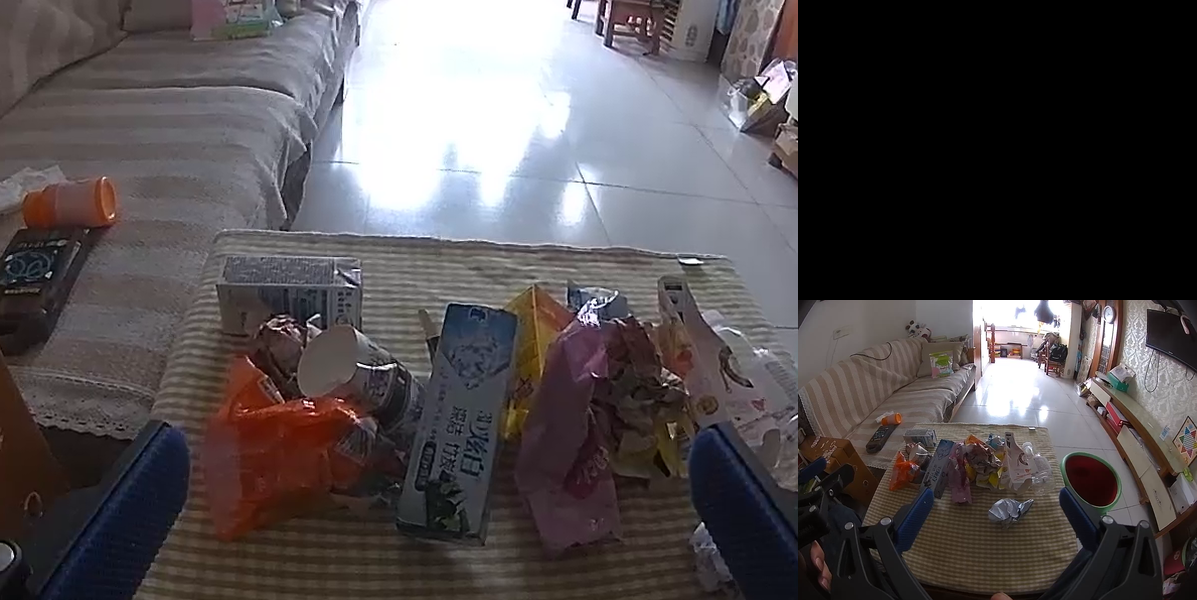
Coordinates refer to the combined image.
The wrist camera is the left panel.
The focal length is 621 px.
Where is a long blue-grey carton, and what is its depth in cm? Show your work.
Position in the image: (458, 425)
Endpoints: (421, 416), (499, 430)
Size in the image = √((499 - 421)² + (430 - 416)²) = 79 px
Actual size ≈ 4.7 cm
Depth = focal length × actual size / size in the image = 621 × 4.7 / 79 = 36.9 cm
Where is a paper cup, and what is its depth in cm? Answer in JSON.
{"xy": [344, 367], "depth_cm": 36.8}
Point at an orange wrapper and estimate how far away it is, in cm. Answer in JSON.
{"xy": [277, 458], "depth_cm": 33.5}
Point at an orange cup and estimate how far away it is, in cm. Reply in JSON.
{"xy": [73, 201], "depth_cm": 62.6}
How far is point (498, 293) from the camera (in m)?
0.553
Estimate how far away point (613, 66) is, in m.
2.750
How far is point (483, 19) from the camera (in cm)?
319.2
